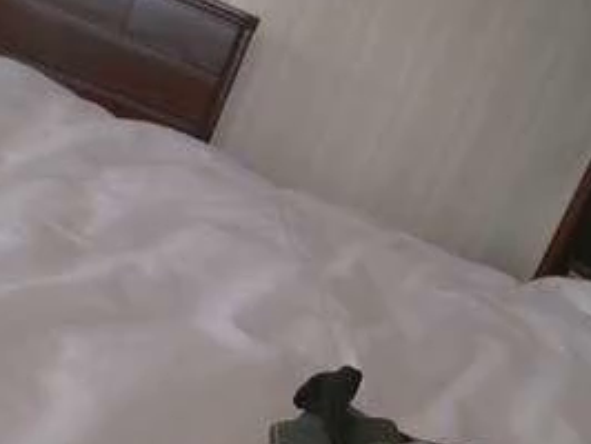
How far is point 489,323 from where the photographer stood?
3.380 feet

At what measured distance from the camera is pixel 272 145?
3458mm

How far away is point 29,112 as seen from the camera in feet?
3.55

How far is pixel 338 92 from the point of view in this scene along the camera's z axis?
3.45 m

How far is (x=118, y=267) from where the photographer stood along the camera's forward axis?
0.66 m

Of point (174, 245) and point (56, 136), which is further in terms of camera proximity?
point (56, 136)

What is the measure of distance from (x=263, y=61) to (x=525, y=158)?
116.5cm

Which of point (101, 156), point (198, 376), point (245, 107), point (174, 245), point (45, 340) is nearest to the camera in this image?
point (45, 340)

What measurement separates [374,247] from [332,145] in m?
2.36

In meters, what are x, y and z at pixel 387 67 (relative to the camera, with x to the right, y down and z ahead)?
(0.361, -0.605, 3.460)

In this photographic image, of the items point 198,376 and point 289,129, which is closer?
point 198,376

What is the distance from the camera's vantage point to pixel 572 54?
357.0 centimetres

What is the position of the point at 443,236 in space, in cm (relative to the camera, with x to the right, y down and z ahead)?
(61.6, 6.1, 367.9)

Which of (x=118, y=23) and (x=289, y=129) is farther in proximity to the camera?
(x=289, y=129)

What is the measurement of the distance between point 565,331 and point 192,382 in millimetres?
779

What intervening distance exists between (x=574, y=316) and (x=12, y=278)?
1017 millimetres

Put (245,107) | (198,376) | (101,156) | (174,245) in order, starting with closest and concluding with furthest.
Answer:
(198,376) → (174,245) → (101,156) → (245,107)

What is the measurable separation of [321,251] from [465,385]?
0.970 ft

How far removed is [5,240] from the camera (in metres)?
0.61

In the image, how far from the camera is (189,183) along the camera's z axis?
3.431 feet

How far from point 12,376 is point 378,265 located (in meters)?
0.69

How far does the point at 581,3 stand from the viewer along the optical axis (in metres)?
3.52

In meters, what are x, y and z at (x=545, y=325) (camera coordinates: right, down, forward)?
(0.332, 0.138, 1.170)
